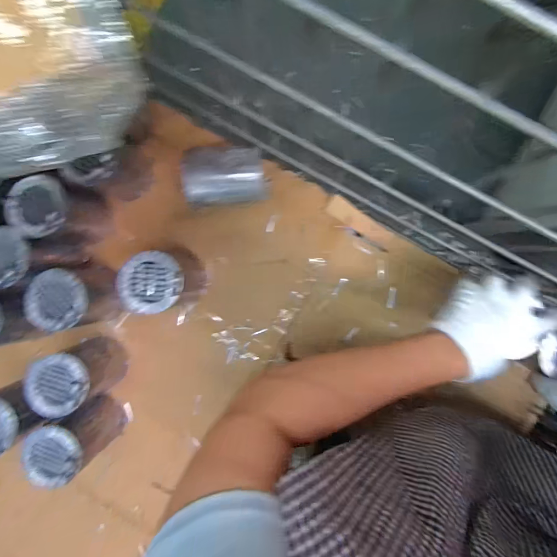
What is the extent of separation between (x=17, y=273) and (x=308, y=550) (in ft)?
1.633

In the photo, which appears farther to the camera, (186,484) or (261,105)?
(261,105)

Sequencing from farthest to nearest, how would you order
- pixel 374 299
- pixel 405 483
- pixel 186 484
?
1. pixel 374 299
2. pixel 405 483
3. pixel 186 484

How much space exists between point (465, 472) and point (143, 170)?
63.1 centimetres

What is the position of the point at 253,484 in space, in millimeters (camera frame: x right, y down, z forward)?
(-19, 162, 263)

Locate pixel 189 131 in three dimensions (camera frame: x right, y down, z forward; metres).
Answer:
(-0.160, -0.269, 0.590)

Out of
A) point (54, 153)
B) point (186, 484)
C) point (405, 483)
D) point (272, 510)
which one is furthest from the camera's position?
point (405, 483)

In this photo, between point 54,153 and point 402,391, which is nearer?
point 54,153

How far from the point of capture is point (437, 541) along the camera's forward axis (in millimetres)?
260

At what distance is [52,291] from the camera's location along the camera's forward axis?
48.5cm

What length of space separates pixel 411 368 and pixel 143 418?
1.667 ft

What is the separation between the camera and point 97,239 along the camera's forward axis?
1.824 ft

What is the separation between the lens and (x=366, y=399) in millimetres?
328

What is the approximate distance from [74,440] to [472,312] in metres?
0.556

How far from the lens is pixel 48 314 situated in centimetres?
47.4

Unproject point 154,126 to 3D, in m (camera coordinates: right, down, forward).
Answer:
(-0.211, -0.261, 0.556)

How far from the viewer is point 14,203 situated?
0.475 m

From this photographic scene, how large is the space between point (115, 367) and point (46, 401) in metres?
0.103

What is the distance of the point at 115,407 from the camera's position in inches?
22.44

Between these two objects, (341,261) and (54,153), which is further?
(341,261)

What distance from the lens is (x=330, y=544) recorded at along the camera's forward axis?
21.7cm

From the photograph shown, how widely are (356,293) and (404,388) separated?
225mm

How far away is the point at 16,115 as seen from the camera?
8.8cm
